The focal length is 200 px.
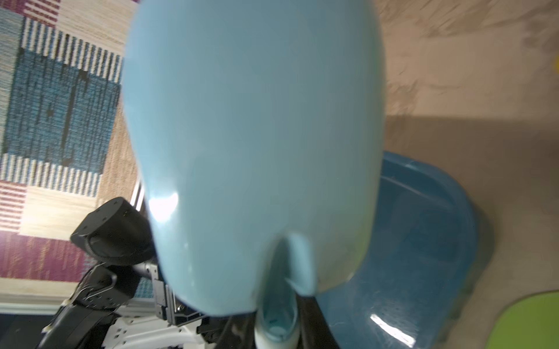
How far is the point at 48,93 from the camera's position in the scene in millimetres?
522

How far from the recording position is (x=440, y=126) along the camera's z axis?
224 millimetres

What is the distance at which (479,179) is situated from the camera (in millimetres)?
180

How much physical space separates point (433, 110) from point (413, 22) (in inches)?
5.97

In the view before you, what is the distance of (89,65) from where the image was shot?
537mm

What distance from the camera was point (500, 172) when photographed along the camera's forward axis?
169mm

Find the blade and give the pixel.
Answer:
(254,135)

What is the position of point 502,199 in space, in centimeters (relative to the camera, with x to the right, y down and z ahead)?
(19.0, 2.0, 16.4)

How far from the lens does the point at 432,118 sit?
0.768 ft

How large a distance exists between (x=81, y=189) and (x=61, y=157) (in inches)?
3.83

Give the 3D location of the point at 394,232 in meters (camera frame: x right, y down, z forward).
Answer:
(0.146, 0.068, 0.241)

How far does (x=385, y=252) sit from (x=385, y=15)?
378mm

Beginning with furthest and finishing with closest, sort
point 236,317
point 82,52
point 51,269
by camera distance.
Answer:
point 51,269 > point 82,52 > point 236,317

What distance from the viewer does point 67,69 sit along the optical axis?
524 mm

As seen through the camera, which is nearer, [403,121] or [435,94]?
[435,94]

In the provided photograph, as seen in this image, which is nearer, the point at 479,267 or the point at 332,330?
the point at 479,267

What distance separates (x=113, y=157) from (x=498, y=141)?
811mm

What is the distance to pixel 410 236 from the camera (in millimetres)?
224
